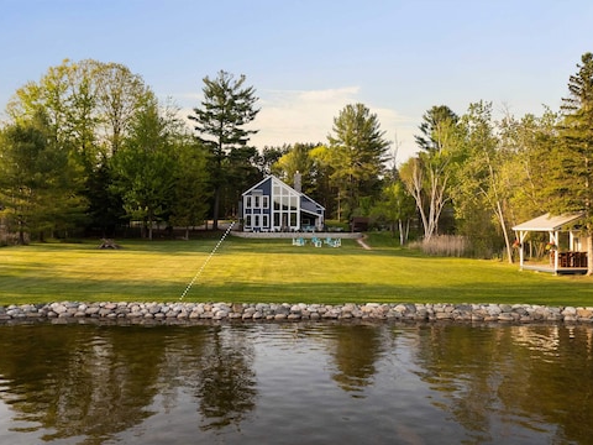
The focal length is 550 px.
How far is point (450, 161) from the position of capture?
48864 mm

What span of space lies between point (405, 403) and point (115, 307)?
963 cm

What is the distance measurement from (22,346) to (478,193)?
96.3ft

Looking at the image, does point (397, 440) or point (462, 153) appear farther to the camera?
point (462, 153)

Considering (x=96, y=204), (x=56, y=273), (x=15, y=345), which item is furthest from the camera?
(x=96, y=204)

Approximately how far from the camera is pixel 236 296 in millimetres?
17635

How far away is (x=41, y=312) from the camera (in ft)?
50.1

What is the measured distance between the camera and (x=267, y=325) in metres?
14.9

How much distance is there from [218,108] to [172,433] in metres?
56.7

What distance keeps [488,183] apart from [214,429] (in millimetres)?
31003

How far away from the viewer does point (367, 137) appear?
260ft

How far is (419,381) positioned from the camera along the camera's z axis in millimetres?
10415

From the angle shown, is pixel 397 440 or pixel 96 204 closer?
pixel 397 440

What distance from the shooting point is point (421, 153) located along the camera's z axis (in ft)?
169

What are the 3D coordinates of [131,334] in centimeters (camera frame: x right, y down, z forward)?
(-413, 280, 1363)

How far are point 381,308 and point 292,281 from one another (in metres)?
5.56

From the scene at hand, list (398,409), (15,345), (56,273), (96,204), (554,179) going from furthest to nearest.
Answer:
1. (96,204)
2. (554,179)
3. (56,273)
4. (15,345)
5. (398,409)

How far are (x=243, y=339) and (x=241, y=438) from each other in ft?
18.9

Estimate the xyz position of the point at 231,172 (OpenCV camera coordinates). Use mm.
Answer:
(-7023, -5402, 59465)

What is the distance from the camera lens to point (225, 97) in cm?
6194

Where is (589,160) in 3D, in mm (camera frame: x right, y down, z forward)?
(12673, -2702, 24799)

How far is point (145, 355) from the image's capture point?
11.7 meters

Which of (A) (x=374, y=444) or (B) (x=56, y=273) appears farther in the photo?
(B) (x=56, y=273)
